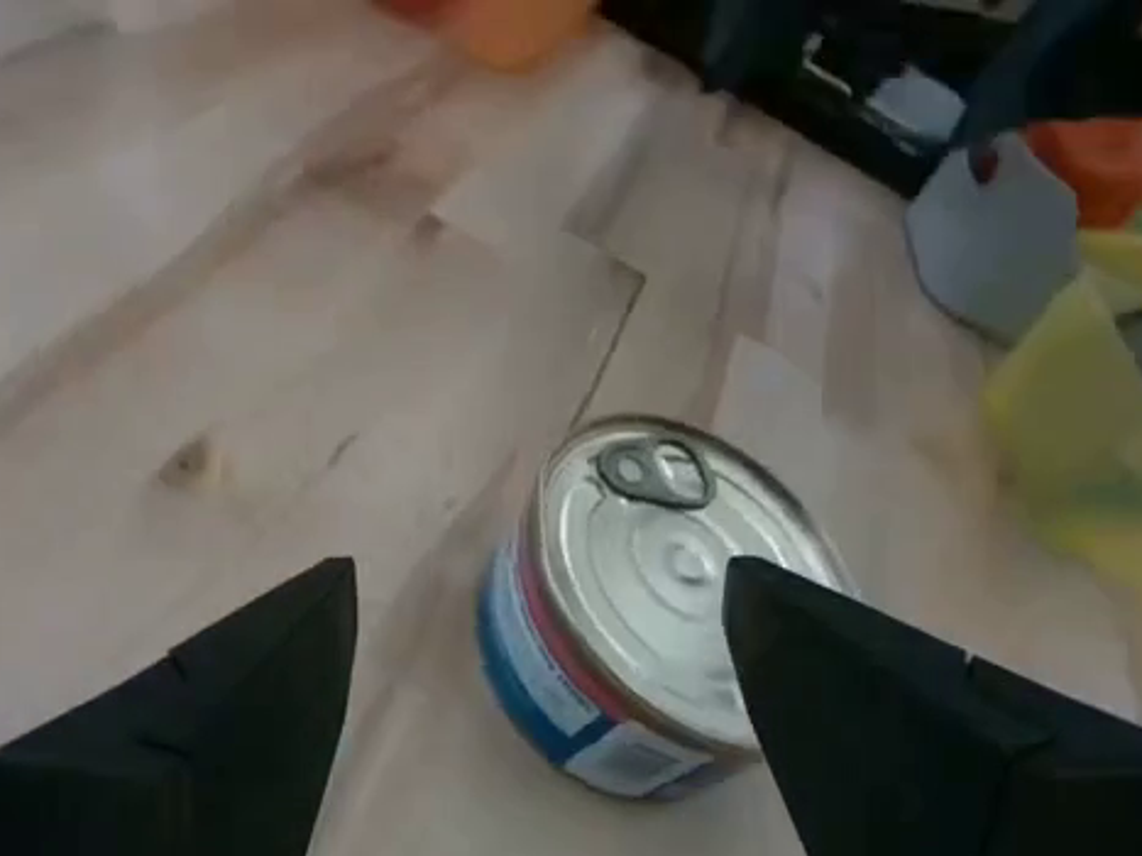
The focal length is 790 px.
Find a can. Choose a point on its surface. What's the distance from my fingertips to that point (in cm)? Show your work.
Where the fingertips would meet: at (549, 586), depth ≈ 11.0 cm
Can: at (656, 502), depth ≈ 18.9 cm
Ahead = object depth − fingertip depth = 18.9 − 11.0 = 7.9 cm
Right of the fingertips ≈ 3.3 cm
Down from the fingertips ≈ -0.6 cm
Straight-line distance = √(ahead² + right² + down²) = √(7.9² + 3.3² + (-0.6)²) = 8.6 cm
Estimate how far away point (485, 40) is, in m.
0.403
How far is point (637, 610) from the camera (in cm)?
16.6
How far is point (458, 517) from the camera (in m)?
0.216
